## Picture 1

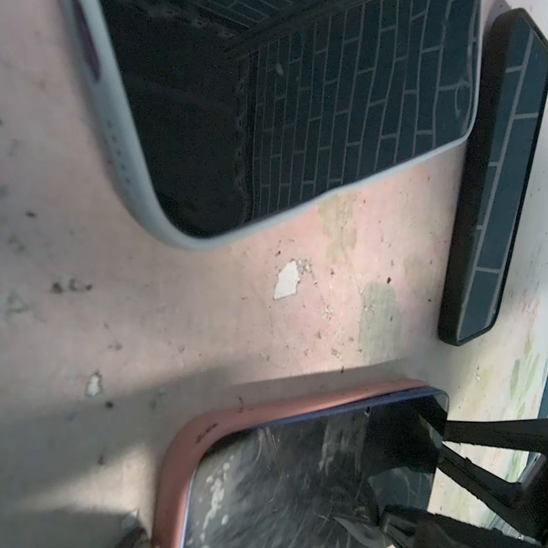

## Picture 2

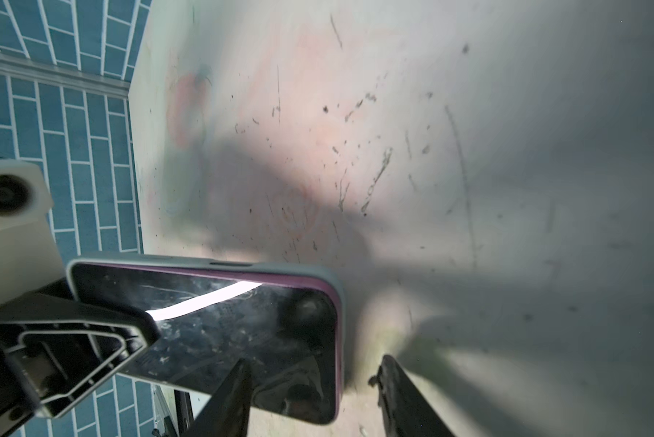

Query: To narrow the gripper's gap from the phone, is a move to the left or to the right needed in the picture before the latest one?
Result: right
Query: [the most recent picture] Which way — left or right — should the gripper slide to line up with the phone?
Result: left
